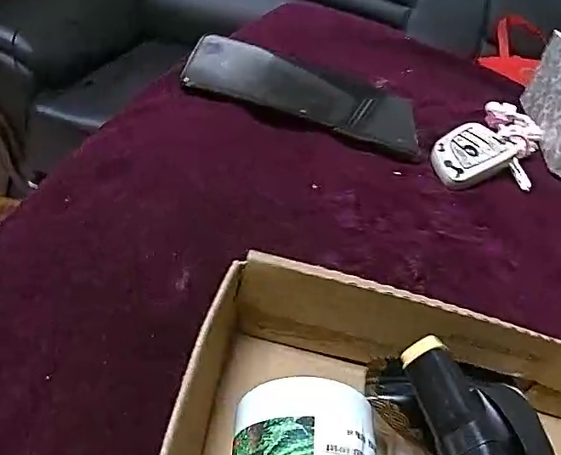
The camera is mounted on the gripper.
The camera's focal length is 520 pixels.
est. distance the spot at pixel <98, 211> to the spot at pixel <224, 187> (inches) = 2.5
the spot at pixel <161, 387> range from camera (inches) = 6.1
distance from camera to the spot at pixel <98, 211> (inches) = 8.3
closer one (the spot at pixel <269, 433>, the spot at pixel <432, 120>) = spot at pixel <269, 433>
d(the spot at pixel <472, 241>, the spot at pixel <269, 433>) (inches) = 8.1
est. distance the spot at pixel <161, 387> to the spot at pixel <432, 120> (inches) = 12.0
